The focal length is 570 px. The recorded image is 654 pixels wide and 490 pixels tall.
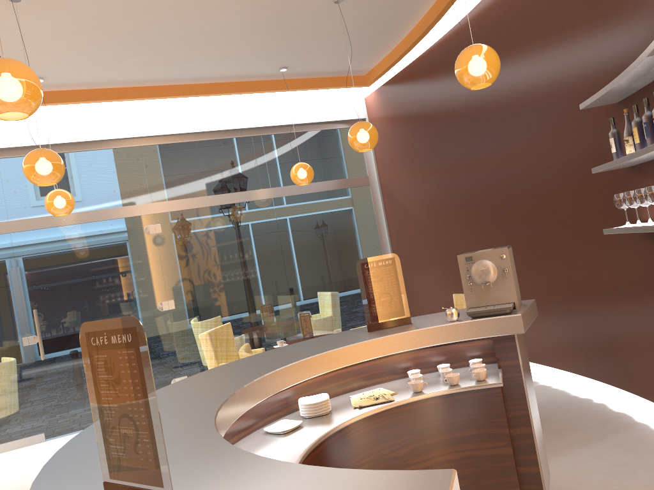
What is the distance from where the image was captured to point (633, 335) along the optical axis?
166 inches

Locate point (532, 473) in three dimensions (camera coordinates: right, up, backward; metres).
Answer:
(1.07, -1.19, -2.95)

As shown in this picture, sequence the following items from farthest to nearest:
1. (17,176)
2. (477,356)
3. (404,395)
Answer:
(17,176), (477,356), (404,395)

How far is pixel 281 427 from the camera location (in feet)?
8.54

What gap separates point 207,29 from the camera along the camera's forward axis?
18.5ft

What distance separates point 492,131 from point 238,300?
3.92 m

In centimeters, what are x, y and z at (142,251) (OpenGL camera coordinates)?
(-236, -8, -725)

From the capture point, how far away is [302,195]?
8117mm

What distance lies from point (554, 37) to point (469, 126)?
5.72ft

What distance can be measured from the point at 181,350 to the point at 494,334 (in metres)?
5.26

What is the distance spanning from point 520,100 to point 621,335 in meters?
2.30

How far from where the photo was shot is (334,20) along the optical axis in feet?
19.7

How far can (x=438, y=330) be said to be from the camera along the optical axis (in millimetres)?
2977

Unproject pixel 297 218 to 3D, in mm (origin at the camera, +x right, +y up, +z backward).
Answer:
(-423, 377, -8058)

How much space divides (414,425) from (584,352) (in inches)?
114

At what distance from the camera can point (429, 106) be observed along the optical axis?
6976mm

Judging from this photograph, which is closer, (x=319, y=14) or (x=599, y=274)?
(x=599, y=274)

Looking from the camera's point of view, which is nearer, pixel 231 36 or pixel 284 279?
pixel 231 36

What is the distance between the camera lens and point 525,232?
558 centimetres

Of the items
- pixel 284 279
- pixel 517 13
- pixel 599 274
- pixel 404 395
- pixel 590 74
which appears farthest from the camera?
pixel 284 279

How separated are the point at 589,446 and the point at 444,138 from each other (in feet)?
13.1

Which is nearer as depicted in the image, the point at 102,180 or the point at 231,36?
the point at 231,36

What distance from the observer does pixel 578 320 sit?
4979 mm
